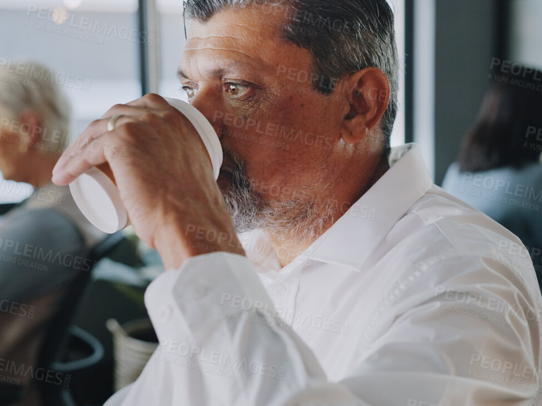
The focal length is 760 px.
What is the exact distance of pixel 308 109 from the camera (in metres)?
1.05

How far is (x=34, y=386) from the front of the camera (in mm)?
1993

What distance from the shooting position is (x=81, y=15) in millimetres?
3611

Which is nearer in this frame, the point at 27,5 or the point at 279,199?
the point at 279,199

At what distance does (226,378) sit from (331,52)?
1.77 ft

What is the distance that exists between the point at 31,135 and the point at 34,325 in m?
0.57

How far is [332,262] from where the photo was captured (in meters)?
1.05

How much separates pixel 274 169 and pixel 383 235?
6.9 inches

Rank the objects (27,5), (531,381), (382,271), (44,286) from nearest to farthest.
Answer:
(531,381) < (382,271) < (44,286) < (27,5)

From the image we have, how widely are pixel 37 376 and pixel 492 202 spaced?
5.07 ft

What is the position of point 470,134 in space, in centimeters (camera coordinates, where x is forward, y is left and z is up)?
(270, -72, 25)

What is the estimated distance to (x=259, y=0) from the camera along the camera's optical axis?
1046 mm

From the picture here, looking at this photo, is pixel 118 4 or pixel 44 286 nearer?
pixel 44 286

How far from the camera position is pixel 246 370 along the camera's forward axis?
0.67m

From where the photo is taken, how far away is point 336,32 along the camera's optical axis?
41.5 inches

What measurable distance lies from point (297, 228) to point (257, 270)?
17 cm

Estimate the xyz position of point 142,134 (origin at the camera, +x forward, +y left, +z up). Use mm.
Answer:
(807, 134, 72)

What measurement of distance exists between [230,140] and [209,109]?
0.05 metres

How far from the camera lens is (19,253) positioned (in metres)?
1.94

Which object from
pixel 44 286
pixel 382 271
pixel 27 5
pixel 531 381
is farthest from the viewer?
pixel 27 5

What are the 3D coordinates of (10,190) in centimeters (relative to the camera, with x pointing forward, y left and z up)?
(361, 121, 6)

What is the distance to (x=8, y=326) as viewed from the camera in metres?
1.99
